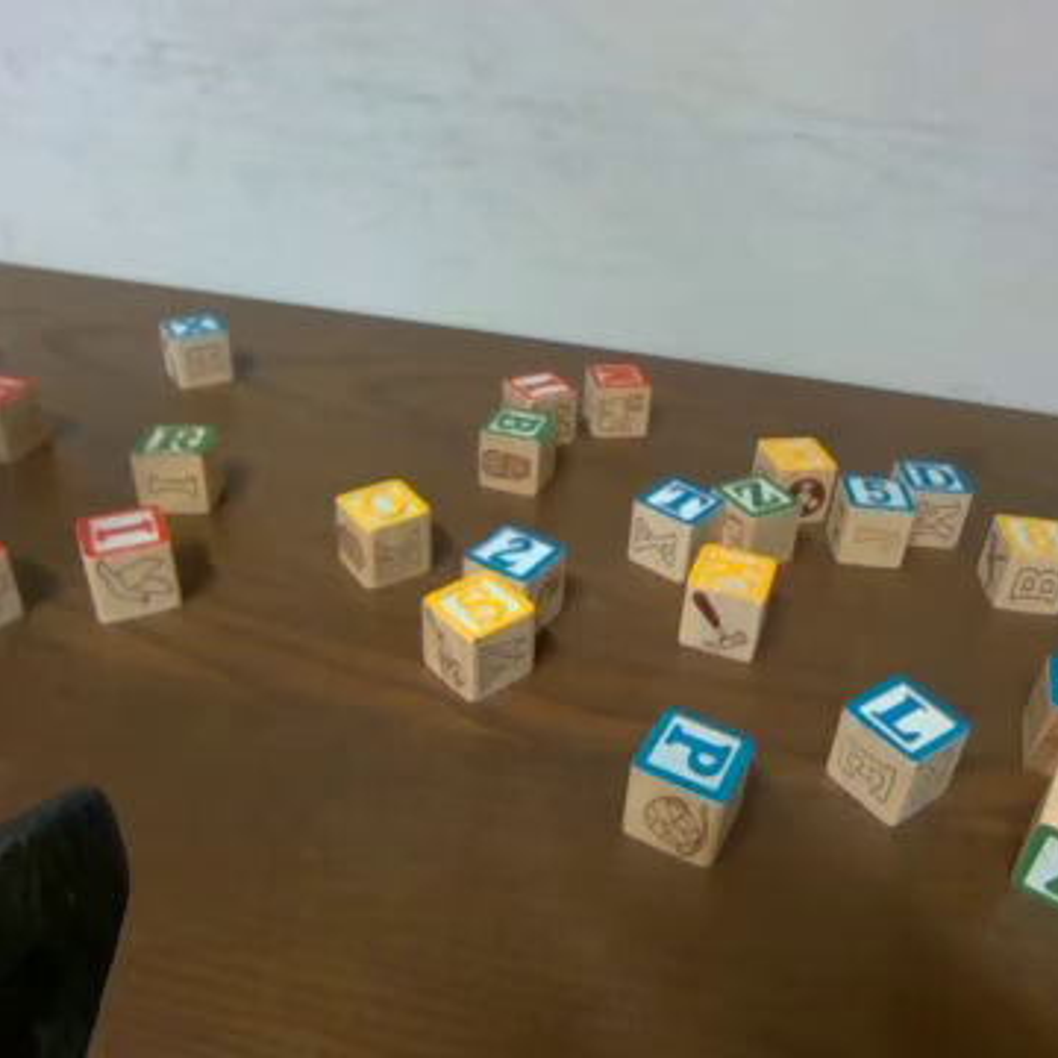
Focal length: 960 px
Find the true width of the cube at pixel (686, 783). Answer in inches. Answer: 1.3 in.
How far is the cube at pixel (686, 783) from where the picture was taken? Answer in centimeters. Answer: 27.9 cm.
